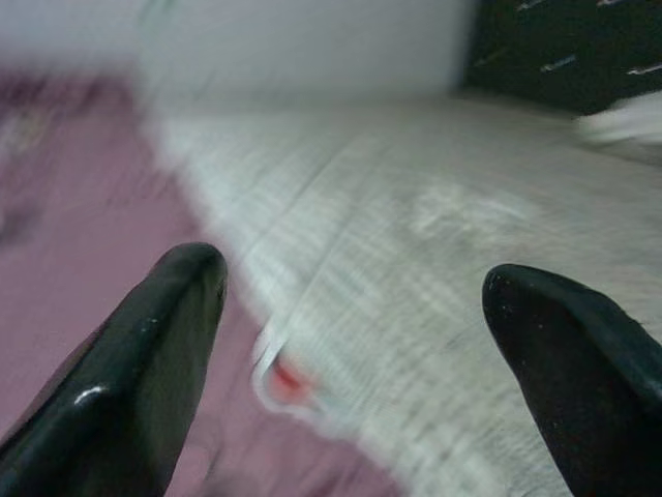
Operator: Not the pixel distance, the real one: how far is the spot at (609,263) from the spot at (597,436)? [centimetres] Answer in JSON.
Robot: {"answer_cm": 53.0}
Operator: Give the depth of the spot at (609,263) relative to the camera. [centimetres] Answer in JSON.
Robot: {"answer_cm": 50.8}
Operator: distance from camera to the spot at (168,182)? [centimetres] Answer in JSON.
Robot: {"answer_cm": 63.3}
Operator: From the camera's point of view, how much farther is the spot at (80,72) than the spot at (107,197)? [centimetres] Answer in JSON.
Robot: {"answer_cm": 39.5}
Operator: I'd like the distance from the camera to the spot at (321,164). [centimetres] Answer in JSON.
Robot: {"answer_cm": 79.9}
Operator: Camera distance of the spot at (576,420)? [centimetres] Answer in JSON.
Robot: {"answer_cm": 7.1}
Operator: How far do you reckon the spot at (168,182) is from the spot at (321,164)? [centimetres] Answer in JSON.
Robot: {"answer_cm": 28.7}
